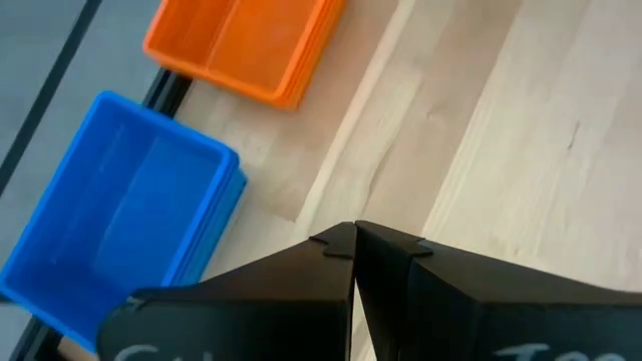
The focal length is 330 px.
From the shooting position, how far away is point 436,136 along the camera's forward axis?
263 millimetres

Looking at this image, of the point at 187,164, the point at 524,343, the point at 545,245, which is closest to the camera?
the point at 524,343

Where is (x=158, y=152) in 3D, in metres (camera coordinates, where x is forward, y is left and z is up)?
(0.293, 0.150, 0.028)

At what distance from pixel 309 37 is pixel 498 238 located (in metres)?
0.200

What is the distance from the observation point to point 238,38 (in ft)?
0.983

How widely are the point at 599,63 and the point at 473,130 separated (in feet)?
0.351

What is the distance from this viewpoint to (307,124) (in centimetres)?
28.2

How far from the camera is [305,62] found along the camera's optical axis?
23.7 cm

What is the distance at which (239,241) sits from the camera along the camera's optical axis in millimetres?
277

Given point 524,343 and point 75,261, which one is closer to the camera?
point 524,343

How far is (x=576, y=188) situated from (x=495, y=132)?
0.231ft

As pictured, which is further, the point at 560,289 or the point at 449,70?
the point at 449,70

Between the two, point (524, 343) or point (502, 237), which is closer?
point (524, 343)

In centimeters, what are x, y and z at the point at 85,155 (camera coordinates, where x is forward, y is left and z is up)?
(24.8, 18.4, 2.1)

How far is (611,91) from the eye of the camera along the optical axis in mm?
245

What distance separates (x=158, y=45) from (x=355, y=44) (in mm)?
161

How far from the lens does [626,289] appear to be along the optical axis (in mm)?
226

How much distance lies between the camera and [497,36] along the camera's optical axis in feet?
0.872

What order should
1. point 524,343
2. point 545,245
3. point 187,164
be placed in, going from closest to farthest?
1. point 524,343
2. point 545,245
3. point 187,164

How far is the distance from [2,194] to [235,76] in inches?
58.68

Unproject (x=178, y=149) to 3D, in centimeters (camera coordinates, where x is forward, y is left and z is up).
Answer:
(29.1, 13.1, 3.0)

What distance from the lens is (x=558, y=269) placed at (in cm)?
23.5

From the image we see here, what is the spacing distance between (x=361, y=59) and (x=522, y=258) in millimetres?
204
